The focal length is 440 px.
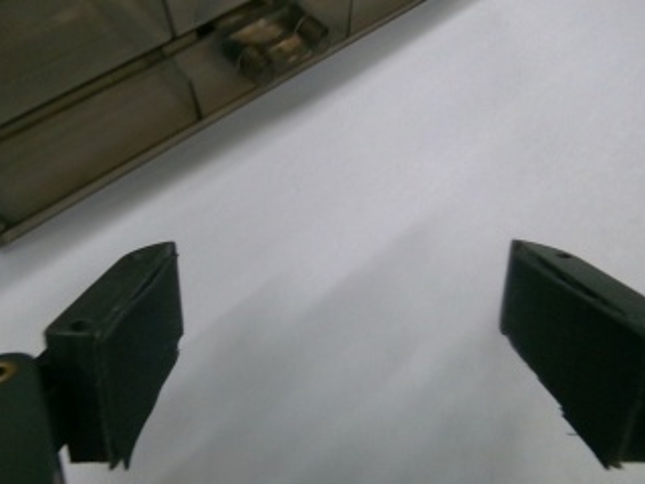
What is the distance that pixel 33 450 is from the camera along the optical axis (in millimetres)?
45

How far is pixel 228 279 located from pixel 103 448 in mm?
75

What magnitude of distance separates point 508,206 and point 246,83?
102 millimetres

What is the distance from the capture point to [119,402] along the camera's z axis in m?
0.07

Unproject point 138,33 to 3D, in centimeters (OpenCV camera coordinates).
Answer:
(-5.2, -5.8, 11.9)

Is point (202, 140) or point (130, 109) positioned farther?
point (202, 140)

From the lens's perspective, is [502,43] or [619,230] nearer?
[619,230]

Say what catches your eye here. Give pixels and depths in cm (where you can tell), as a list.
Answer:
- small clear handle [275,41]
- box [59,122]: 12.1 cm

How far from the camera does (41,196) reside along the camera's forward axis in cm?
13.4

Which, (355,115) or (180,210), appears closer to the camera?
(180,210)

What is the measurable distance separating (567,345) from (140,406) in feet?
0.24

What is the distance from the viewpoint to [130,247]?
0.14 metres

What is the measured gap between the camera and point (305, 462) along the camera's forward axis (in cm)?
11.2

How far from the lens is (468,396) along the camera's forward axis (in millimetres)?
122

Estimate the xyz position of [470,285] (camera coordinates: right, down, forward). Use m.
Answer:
(0.045, 0.013, 0.137)

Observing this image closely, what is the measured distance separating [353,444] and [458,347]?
0.133ft

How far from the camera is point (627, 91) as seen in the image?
0.18 meters

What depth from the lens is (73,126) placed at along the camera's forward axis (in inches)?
4.93
